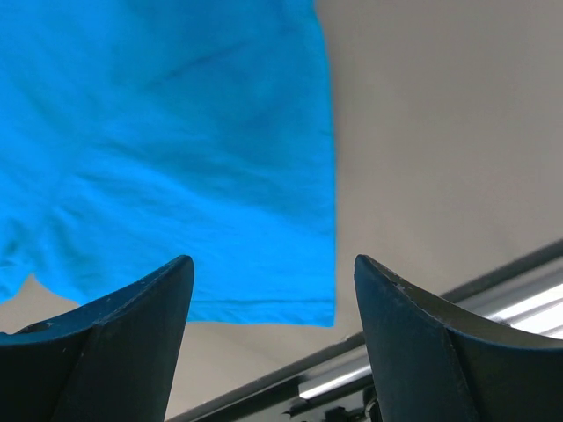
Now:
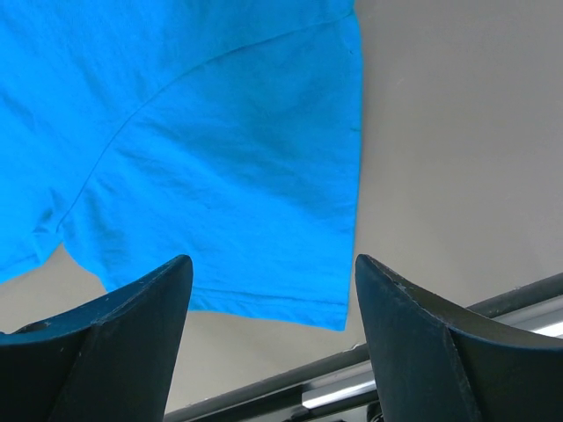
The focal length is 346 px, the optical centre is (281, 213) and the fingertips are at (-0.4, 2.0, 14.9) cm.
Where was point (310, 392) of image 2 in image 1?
[307, 383]
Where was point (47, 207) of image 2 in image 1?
[10, 238]
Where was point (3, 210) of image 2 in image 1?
out of view
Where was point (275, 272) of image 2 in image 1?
[260, 278]
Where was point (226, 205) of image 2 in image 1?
[200, 218]
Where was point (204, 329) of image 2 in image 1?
[194, 337]
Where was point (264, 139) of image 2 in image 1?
[233, 150]
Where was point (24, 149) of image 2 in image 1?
out of view
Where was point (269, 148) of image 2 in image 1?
[240, 158]
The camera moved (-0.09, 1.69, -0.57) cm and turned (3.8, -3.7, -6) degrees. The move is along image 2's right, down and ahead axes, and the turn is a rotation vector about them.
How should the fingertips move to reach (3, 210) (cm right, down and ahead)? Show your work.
Match in image 1: out of view, so can't triangulate
Estimated depth ≈ 22.1 cm
Right of the camera ≈ -18.0 cm
Down from the camera ≈ -0.2 cm
From the fingertips = (right, down, depth) - fingertips = (-18.0, -0.2, 22.1) - (-0.4, 2.0, 14.9) = (-17.6, -2.2, 7.2) cm
Would closing now pinch that exact spot? no
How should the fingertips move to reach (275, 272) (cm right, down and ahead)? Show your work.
Match in image 1: (260, 278)
Lens distortion: small
With the camera's turn undone = (260, 278) rotated by (-3.8, 3.7, 6) degrees = (274, 300)
Disparity in y = 300 - 272 = 28 px
Pixels from centre = 300 - 213 = 87 px
Depth = (focal length · move down - pixels from centre · move ahead) / disparity = (346 · 1.69 - 87 · (-0.57)) / 28 = (584.74 - (-49.59)) / 28 = 634.33 / 28 = 22.7 cm
Right of the camera = (x - centre x) · depth / focal length = (275 - 281) · 22.7 / 346 = -0.4 cm
Down from the camera = (y - centre y) · depth / focal length = (272 - 213) · 22.7 / 346 = 3.9 cm
From the fingertips = (right, down, depth) - fingertips = (-0.4, 3.9, 22.7) - (-0.4, 2.0, 14.9) = (0.0, 1.9, 7.8) cm
Would closing now pinch that exact spot? no
